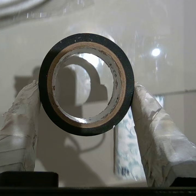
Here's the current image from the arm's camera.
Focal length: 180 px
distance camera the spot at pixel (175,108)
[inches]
17.5 in

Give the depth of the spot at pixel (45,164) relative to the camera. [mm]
414 mm

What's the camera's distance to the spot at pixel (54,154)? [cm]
41.4 cm

